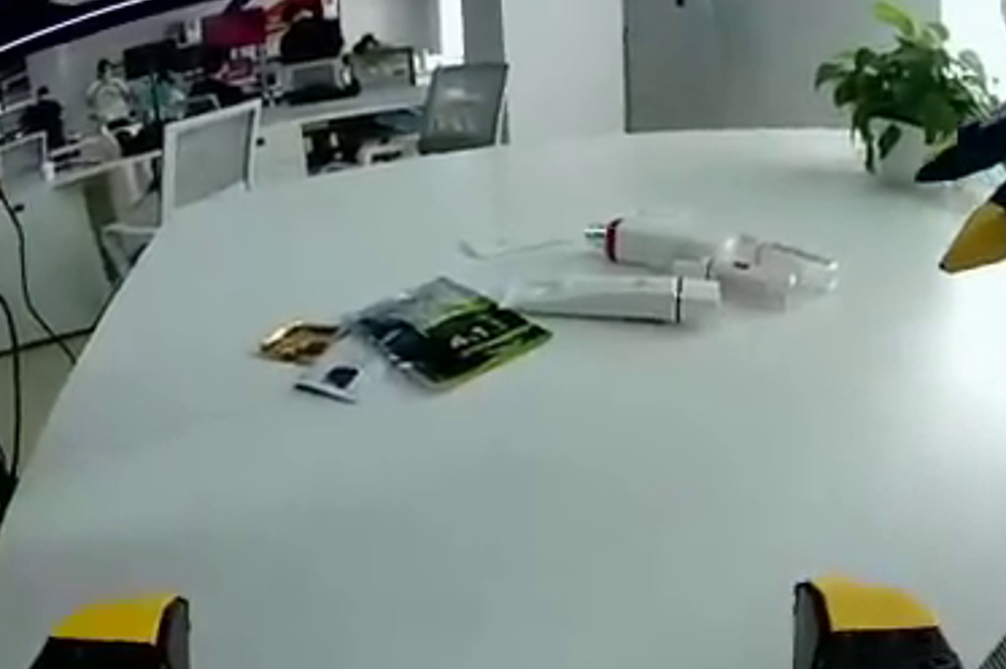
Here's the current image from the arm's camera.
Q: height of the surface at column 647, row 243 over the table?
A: The surface at column 647, row 243 is 1.1in above the table.
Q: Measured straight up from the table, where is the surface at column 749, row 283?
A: The surface at column 749, row 283 is 0.7in above the table.
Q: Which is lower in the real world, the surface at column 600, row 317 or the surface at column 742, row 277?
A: The one that's lower is the surface at column 600, row 317.
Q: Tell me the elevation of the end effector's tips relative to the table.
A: To bring its tips level with the table, the hand must descend 4.8in.
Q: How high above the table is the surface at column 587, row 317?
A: Relative to the table, the height of the surface at column 587, row 317 is 0.0in.
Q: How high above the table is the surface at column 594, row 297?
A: Measured up from the table, the surface at column 594, row 297 is at 0.7in.
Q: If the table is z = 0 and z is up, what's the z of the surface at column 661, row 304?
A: Relative to the table, the height of the surface at column 661, row 304 is 0.8in.
